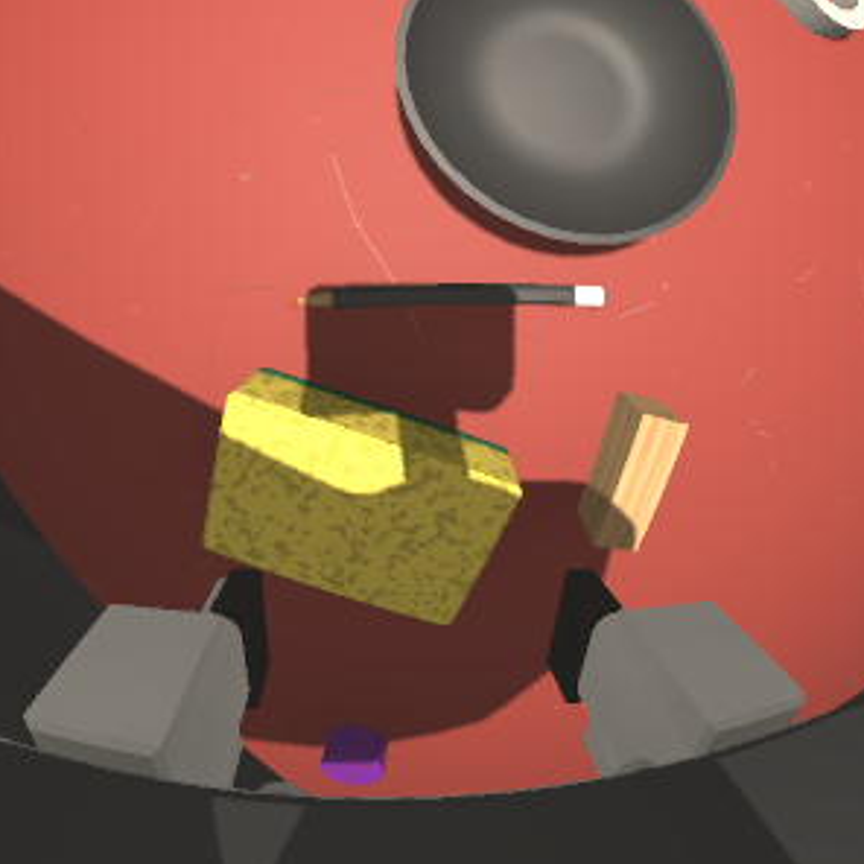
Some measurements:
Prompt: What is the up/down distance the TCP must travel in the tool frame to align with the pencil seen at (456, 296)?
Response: Up 6.5 centimeters.

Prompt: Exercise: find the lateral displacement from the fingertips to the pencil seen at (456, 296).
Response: Right 2.1 centimeters.

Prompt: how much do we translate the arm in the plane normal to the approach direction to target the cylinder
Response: Left 1.7 centimeters; down 18.0 centimeters.

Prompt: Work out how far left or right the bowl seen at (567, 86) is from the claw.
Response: Right 5.9 centimeters.

